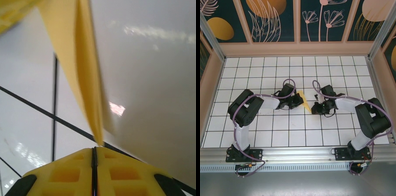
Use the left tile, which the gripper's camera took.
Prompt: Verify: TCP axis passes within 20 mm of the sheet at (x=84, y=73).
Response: no

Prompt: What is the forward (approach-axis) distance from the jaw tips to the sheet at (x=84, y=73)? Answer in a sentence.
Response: Only counting the approach direction, the sheet at (x=84, y=73) is forward of the fingertip plane by 25 mm.

